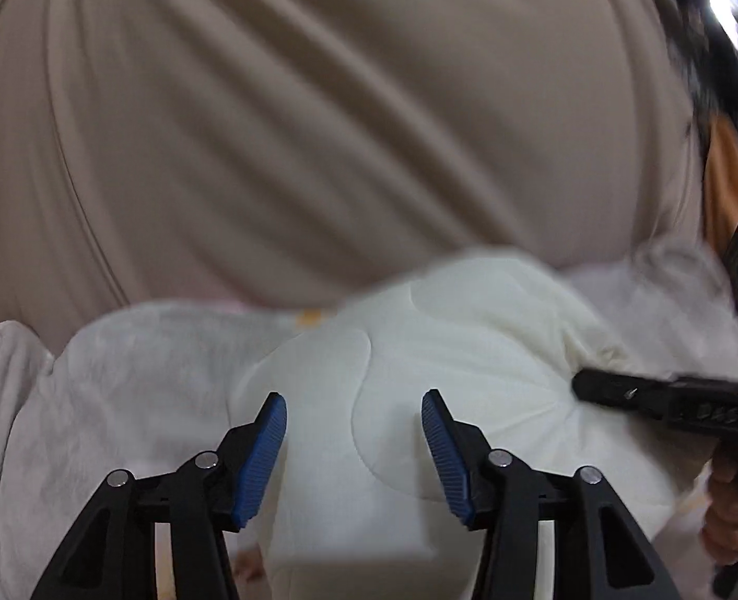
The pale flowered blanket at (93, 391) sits 10 inches from the camera.
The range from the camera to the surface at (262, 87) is 11 inches.
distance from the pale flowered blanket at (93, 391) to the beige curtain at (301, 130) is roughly 15 inches
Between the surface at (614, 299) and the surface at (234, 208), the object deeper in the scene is the surface at (614, 299).
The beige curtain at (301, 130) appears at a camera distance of 12 inches.
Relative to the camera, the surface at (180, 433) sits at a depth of 10 inches.
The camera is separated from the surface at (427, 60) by 12 inches.
